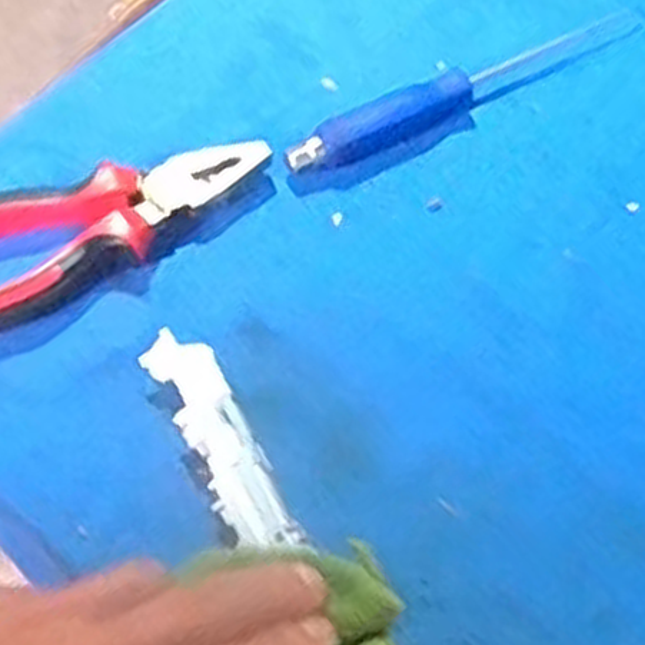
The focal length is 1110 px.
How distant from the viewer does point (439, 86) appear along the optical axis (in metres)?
0.50

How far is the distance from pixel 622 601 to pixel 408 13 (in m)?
0.29

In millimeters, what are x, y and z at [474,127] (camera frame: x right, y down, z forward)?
(69, -88, 502)

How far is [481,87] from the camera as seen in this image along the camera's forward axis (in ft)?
1.67

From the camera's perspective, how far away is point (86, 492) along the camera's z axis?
415 millimetres

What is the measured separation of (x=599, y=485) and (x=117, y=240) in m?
0.21

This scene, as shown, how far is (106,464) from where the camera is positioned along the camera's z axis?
16.50 inches

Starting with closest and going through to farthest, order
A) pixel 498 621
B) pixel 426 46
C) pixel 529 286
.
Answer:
pixel 498 621, pixel 529 286, pixel 426 46

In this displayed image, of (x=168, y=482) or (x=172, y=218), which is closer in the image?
(x=168, y=482)

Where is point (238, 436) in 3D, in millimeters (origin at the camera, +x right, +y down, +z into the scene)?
(-31, 42, 407)

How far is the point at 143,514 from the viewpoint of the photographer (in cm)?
40.8

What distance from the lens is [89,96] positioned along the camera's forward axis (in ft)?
1.65

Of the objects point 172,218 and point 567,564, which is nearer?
point 567,564

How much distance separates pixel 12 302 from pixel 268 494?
13.0 centimetres

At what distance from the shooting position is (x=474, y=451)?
42.8 cm

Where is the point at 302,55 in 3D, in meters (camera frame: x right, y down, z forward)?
(-0.009, -0.125, 0.519)

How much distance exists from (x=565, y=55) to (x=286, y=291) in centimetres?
18.5

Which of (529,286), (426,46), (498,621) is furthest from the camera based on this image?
(426,46)

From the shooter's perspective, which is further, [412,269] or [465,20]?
[465,20]

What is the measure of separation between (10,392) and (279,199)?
5.45 inches

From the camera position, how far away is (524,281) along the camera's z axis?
46.6 centimetres

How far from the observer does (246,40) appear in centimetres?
52.1
